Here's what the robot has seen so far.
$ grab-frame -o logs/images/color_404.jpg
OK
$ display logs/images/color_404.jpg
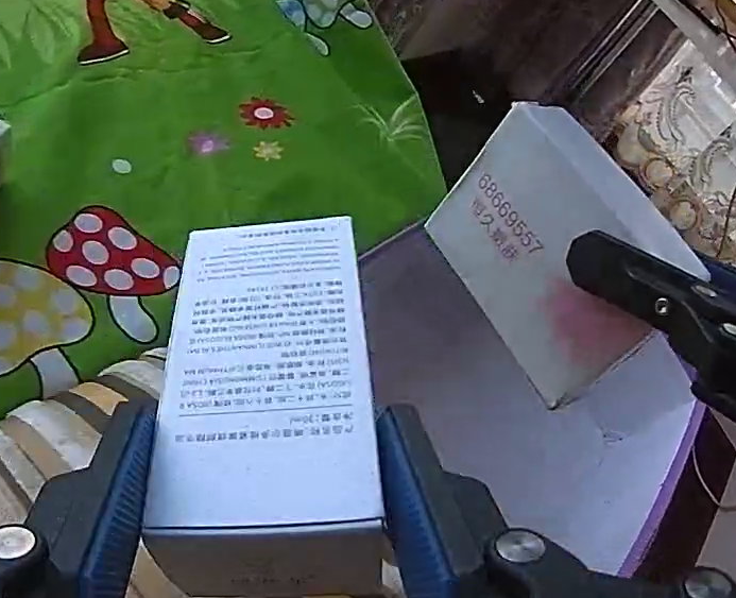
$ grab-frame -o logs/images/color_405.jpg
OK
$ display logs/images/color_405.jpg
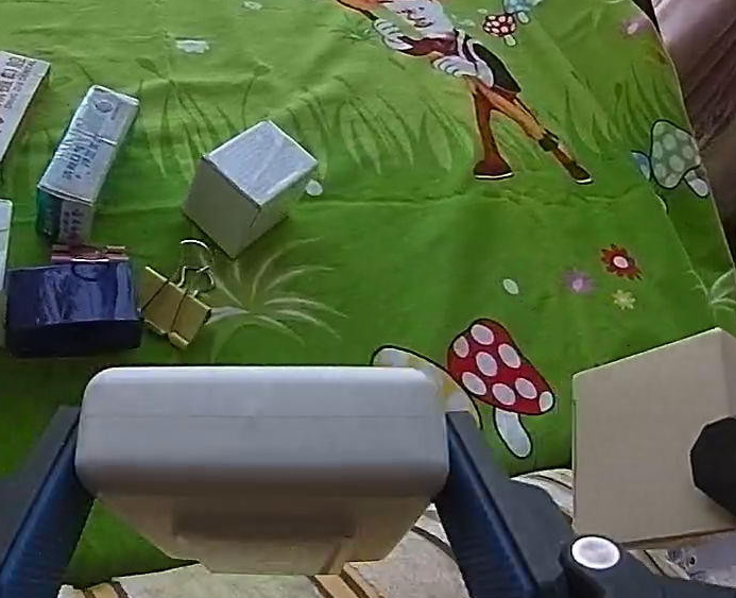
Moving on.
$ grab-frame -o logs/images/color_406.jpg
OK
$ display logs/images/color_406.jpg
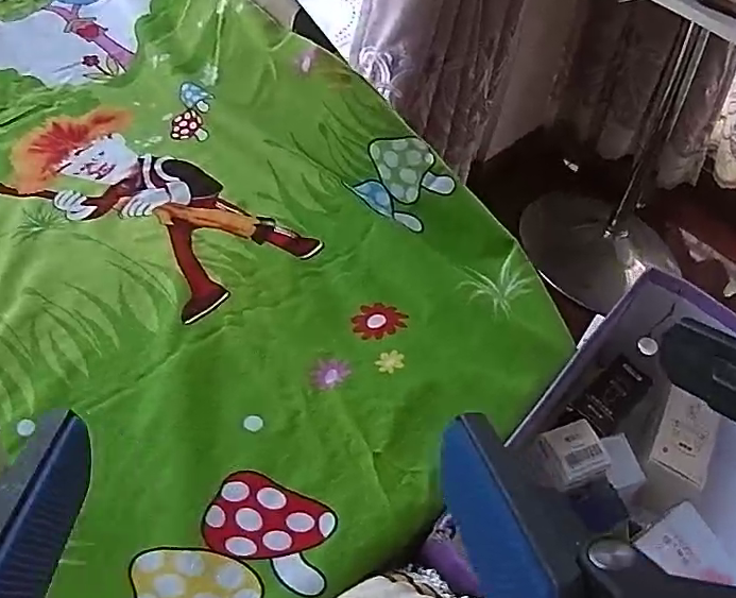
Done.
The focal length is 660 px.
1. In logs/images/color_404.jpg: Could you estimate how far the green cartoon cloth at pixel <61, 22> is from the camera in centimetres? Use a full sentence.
The photo places the green cartoon cloth at pixel <61, 22> at a depth of 34.2 cm.
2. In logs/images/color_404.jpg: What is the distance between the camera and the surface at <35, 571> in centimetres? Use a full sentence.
The camera is separated from the surface at <35, 571> by 7.1 cm.
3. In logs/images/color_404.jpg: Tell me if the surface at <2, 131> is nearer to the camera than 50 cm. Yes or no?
Yes
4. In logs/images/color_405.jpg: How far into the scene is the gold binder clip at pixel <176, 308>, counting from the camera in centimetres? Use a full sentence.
The camera depth at the gold binder clip at pixel <176, 308> is 25.3 cm.
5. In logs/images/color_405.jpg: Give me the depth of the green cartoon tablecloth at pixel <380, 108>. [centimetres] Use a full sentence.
The photo places the green cartoon tablecloth at pixel <380, 108> at a depth of 40.0 cm.
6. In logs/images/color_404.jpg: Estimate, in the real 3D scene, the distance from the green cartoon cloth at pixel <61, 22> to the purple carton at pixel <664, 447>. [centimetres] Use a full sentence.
Between the green cartoon cloth at pixel <61, 22> and the purple carton at pixel <664, 447>, the distance is 51.8 cm.
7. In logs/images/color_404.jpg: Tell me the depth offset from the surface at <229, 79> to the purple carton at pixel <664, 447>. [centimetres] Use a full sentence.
The offset in depth of the purple carton at pixel <664, 447> relative to the surface at <229, 79> is 7.4 cm.
